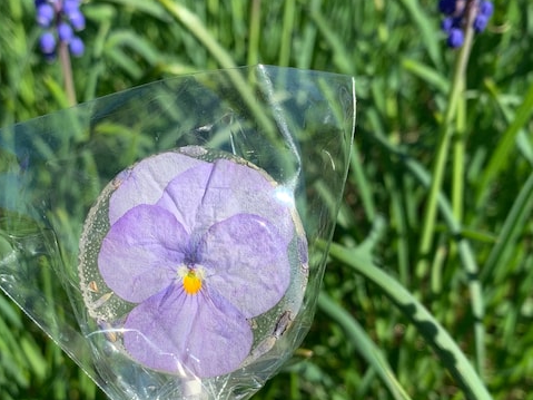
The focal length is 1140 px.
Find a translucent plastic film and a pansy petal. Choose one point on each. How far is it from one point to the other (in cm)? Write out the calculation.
Translucent plastic film: pixel (169, 233), depth: about 23.3 cm
Pansy petal: pixel (221, 198), depth: about 23.6 cm
Difference across the image: about 1.3 cm
Depth difference = 23.6 - 23.3 = 0.3 cm
Total distance = sqrt(difference across the image^2 + depth difference^2) = sqrt(1.3^2 + 0.3^2) = 1.3 cm
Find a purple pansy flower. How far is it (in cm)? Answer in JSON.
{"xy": [195, 261], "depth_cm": 23.5}
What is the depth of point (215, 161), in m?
0.240
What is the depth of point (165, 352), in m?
0.234
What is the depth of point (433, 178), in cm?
38.5
